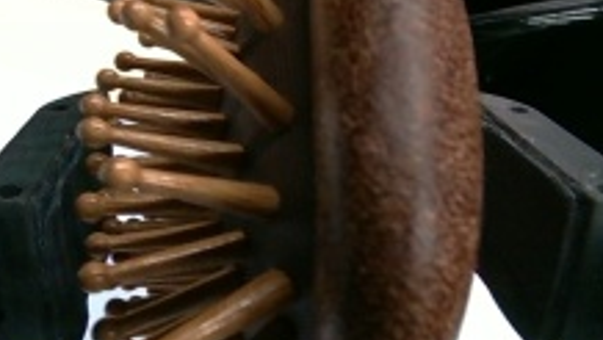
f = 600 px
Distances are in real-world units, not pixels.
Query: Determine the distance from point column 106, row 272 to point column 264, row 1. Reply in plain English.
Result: Measured in 3D, the distance from point column 106, row 272 to point column 264, row 1 is 3.2 cm.
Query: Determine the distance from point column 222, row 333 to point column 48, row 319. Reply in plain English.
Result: Measured in 3D, the distance from point column 222, row 333 to point column 48, row 319 is 3.3 cm.
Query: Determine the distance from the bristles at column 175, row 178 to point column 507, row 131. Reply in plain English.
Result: Measured in 3D, the distance from the bristles at column 175, row 178 to point column 507, row 131 is 5.5 cm.
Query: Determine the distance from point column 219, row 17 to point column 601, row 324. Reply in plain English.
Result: Measured in 3D, the distance from point column 219, row 17 to point column 601, row 324 is 6.2 cm.
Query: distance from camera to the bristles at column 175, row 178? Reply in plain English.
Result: The bristles at column 175, row 178 lie at roughly 5.5 cm from the camera.
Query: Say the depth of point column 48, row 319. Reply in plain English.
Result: In this image, the depth of point column 48, row 319 is roughly 7.2 cm.
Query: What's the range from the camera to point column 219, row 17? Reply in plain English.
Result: The distance from the camera to point column 219, row 17 is 7.1 cm.
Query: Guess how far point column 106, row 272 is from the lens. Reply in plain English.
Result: The distance between the lens and point column 106, row 272 is 5.9 cm.
